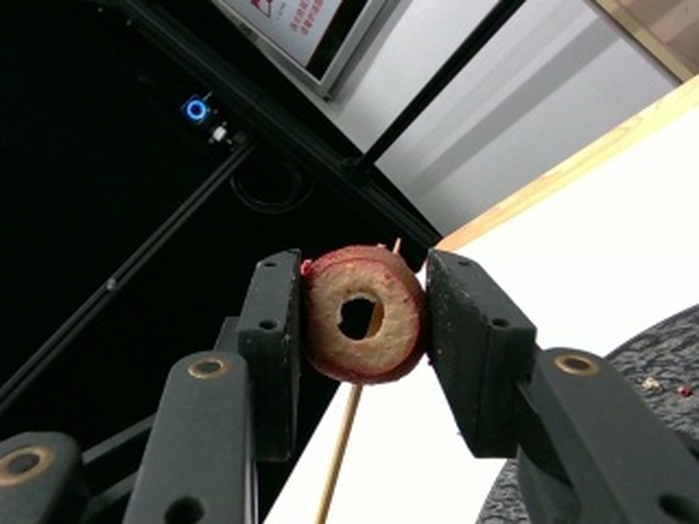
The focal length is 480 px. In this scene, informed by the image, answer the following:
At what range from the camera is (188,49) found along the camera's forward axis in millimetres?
1307

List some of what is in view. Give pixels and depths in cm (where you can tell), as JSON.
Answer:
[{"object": "skewer", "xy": [339, 444]}, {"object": "round fruit slice", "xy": [387, 352], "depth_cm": 8.9}]

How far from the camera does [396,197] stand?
1632mm

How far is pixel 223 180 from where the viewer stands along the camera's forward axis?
55.24 inches

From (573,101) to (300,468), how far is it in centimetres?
128.0

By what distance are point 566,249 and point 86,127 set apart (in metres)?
1.317

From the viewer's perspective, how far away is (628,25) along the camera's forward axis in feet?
3.878

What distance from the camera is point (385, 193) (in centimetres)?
160.6

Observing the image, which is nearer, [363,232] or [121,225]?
[121,225]

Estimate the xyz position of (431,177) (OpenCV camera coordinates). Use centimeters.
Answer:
(28.9, -30.0, 171.1)

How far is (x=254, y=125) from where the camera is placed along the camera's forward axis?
140.6 cm

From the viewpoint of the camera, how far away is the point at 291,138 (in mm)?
1408

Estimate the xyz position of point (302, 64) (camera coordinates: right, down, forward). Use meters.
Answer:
(-0.163, -0.681, 1.626)

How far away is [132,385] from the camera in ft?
3.696

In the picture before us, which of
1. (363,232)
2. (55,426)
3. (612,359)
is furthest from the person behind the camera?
(363,232)

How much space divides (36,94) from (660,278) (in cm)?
145.5

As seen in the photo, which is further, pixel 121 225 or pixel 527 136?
pixel 527 136

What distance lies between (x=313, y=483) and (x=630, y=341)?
0.306 meters
